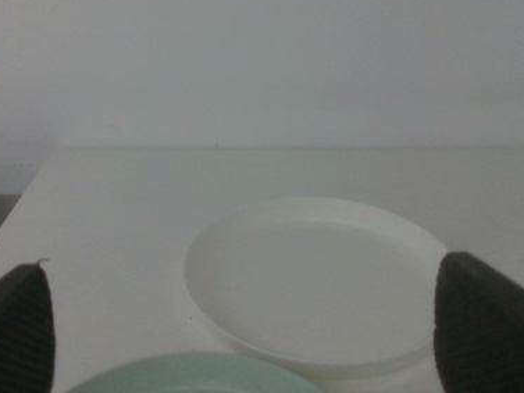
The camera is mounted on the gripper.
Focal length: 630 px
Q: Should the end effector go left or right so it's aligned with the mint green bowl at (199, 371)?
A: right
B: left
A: B
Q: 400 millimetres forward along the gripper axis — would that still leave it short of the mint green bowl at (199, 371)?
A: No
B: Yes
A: A
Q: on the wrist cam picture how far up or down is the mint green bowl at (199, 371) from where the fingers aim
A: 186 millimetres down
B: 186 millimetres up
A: A
